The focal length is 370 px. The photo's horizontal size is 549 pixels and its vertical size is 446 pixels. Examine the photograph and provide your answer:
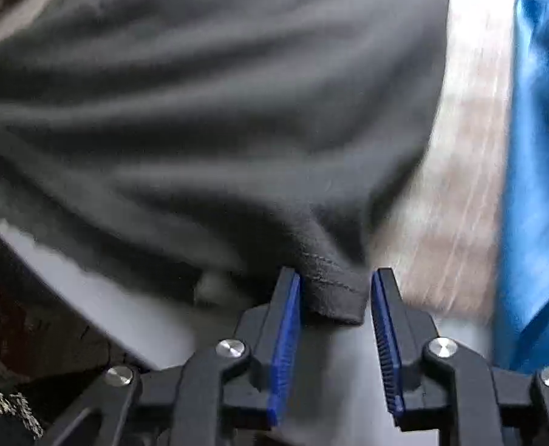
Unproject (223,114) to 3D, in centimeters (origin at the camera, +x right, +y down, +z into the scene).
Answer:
(-2.4, -4.9, 16.5)

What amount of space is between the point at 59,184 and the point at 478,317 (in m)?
0.22

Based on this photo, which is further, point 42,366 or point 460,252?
point 42,366

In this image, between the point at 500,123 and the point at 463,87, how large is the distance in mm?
27

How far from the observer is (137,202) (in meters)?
0.17

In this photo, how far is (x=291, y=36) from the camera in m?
0.18

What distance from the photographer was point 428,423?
0.07 metres

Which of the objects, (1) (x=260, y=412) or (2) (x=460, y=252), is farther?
(2) (x=460, y=252)

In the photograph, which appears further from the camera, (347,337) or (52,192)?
(52,192)

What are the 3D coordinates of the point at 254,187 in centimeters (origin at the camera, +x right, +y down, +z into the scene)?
(-0.8, -1.4, 15.0)

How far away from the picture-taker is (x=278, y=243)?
14.1cm

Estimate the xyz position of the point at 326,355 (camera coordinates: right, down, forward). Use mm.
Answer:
(19, 52, 139)

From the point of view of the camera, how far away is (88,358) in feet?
3.29

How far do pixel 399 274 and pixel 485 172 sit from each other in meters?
0.06

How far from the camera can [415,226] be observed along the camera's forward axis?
144 mm

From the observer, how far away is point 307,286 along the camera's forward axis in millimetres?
136

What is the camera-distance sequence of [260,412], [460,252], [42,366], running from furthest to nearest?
[42,366], [460,252], [260,412]

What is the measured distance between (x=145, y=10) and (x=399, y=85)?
0.17 m

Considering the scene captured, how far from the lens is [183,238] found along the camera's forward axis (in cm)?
16.2

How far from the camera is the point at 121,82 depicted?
197 mm

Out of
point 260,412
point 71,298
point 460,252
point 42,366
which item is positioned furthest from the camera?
point 42,366

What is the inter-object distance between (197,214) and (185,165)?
2.6 centimetres

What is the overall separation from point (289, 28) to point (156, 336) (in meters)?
0.17
